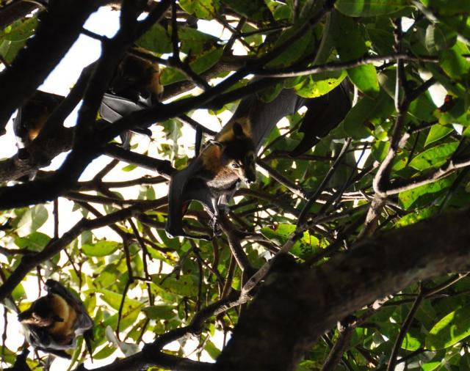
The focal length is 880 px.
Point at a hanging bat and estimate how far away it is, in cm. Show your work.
Location: (243, 151)
Endpoints: (165, 227), (346, 82)
Span in pixels = √((346 − 165)² + (227 − 82)²) = 232 px
Actual span ≈ 32.0 cm
Depth = focal length × actual span ÷ span in pixels = 880 × 32.0 ÷ 232 = 121.4 cm
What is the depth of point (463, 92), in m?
0.862
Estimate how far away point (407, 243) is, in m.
0.726
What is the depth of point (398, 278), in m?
0.724
